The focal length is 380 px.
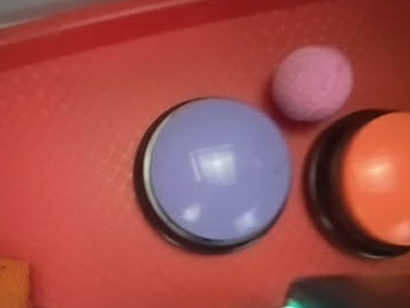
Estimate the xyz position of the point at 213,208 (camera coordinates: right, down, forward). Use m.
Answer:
(0.004, 0.026, 0.182)

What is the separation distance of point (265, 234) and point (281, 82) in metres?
0.085

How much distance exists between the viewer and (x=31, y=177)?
7.97 inches

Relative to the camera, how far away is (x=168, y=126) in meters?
0.189

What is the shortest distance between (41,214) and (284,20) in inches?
7.34

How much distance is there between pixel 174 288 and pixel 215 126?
0.092 meters

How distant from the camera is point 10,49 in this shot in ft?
0.678

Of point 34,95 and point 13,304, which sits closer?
point 13,304

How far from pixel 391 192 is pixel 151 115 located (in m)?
0.135

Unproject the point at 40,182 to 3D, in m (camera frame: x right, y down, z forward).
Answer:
(-0.092, 0.015, 0.203)

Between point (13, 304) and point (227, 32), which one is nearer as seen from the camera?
point (13, 304)

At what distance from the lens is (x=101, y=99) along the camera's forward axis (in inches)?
8.58

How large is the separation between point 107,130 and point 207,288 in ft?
0.348

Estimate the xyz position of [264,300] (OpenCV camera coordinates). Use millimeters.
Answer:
(35, 83, 209)

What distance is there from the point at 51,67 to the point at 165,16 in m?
0.072

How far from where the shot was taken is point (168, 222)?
18.7 centimetres

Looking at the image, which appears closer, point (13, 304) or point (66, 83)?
point (13, 304)

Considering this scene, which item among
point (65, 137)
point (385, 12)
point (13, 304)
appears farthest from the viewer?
point (385, 12)

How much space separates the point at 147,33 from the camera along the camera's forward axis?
22.8 centimetres

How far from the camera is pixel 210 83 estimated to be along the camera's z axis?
0.230 m

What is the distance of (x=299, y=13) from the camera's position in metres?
0.247

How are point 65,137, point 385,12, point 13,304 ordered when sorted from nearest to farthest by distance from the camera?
1. point 13,304
2. point 65,137
3. point 385,12

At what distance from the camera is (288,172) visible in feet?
0.625
